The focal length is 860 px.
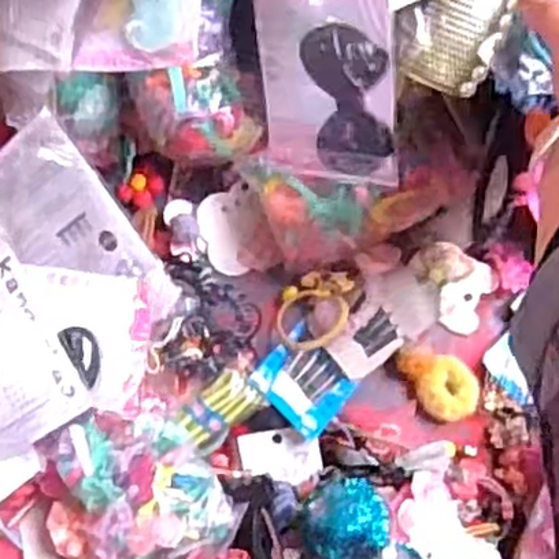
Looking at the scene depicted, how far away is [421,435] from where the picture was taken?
641 mm

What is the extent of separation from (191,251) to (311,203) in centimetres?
10.0

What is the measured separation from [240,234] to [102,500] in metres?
0.22

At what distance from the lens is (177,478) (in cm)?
53.3

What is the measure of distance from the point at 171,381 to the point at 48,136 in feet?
0.59

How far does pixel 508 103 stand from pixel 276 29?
14.6 centimetres

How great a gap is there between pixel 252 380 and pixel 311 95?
0.633 feet

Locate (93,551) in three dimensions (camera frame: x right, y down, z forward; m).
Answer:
(-0.120, 0.176, 0.541)

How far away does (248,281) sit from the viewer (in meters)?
0.66

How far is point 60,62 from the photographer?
50.7 centimetres

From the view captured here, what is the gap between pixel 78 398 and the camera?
0.55 meters

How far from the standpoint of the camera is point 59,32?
50.6 cm

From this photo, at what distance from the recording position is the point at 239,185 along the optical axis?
2.071ft

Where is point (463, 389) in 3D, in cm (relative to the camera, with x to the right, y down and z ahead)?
(13.8, 8.3, 64.0)

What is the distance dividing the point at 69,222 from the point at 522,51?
0.29m

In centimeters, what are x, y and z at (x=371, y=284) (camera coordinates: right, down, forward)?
(6.7, 0.5, 63.2)

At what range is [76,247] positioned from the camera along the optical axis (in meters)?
0.55

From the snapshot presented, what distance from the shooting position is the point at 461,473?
638 mm
